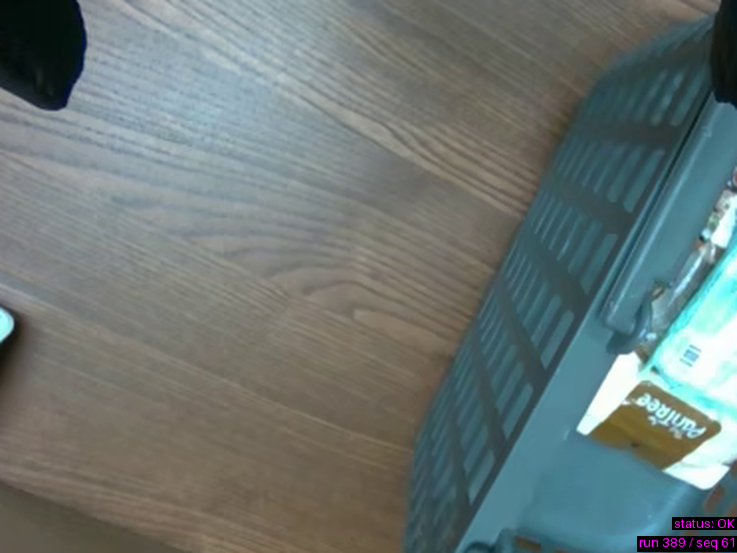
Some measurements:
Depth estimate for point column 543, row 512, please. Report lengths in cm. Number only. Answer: 50.0
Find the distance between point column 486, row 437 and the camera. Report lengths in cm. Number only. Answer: 29.3
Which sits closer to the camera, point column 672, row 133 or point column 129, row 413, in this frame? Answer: point column 672, row 133
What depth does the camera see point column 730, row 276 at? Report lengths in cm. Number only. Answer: 39.0
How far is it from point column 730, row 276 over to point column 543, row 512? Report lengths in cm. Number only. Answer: 23.5
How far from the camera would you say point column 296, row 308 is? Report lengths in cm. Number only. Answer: 48.6
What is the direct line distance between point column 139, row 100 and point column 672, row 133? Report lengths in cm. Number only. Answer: 34.4
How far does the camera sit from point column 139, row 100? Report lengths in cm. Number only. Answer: 44.5
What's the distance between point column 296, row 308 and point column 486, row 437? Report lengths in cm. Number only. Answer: 22.6
